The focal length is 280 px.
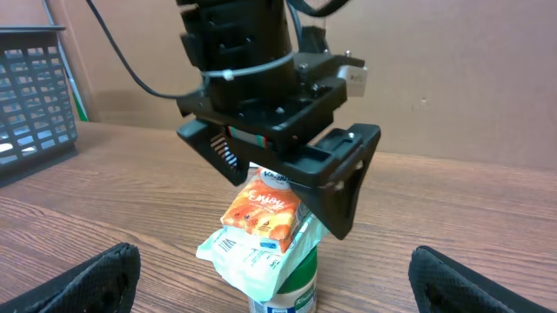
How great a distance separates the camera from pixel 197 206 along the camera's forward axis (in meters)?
0.46

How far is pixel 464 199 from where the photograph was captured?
0.43m

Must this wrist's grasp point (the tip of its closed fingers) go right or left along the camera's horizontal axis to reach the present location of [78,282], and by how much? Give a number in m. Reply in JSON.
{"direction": "left", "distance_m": 0.048}

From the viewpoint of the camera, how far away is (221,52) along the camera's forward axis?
0.470ft

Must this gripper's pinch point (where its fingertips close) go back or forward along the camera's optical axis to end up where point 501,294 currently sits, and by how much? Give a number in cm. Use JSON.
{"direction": "back", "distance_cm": 3.4}

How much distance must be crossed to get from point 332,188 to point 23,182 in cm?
67.8

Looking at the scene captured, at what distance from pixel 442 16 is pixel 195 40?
0.50 m

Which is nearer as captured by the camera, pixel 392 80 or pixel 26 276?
pixel 26 276

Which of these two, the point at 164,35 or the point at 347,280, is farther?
the point at 164,35

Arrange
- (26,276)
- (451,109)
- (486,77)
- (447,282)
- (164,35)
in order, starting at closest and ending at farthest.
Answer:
(447,282) → (26,276) → (486,77) → (451,109) → (164,35)

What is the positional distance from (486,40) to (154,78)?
75.9 centimetres

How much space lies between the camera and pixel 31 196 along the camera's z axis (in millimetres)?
509

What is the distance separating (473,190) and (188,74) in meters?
0.67

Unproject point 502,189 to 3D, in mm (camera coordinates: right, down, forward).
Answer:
(368, 56, 453)

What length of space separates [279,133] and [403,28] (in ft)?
1.57

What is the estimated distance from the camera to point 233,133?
168 millimetres

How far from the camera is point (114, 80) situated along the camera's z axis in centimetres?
85.8

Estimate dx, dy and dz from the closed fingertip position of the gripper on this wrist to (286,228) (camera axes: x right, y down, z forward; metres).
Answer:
(0.007, 0.014, 0.094)

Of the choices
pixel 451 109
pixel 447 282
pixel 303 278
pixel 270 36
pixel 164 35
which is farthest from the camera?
pixel 164 35

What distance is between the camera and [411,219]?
400 mm

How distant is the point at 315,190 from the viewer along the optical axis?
147 millimetres

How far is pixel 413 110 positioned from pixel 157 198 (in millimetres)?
502

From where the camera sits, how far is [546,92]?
462 mm

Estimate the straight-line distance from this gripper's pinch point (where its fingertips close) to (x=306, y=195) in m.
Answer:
0.07

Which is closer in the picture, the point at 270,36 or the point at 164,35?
the point at 270,36

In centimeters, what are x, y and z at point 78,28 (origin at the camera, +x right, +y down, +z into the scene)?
(-59.2, -38.2, 83.8)

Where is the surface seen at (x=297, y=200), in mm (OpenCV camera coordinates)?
(15, 33, 204)
